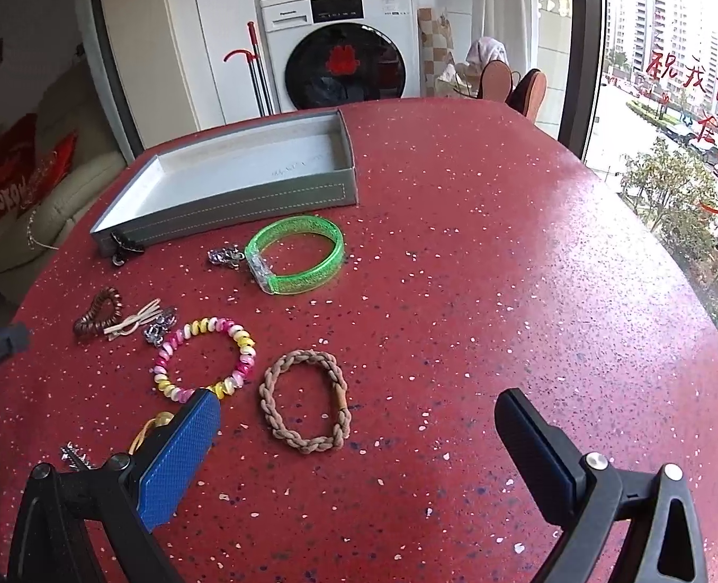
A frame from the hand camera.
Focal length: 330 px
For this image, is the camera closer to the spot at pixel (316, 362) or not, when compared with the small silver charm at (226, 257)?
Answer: yep
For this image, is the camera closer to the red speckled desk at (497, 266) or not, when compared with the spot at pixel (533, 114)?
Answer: yep
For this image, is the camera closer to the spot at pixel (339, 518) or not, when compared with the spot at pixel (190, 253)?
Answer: yep
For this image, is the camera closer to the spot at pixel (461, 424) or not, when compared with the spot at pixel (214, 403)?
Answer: nope
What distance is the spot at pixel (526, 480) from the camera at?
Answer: 7.6 centimetres
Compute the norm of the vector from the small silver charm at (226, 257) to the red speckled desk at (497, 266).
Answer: 21.1 centimetres
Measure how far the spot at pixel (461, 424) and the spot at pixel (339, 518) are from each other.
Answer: 7.6 centimetres
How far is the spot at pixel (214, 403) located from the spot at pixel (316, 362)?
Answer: 8.1 centimetres
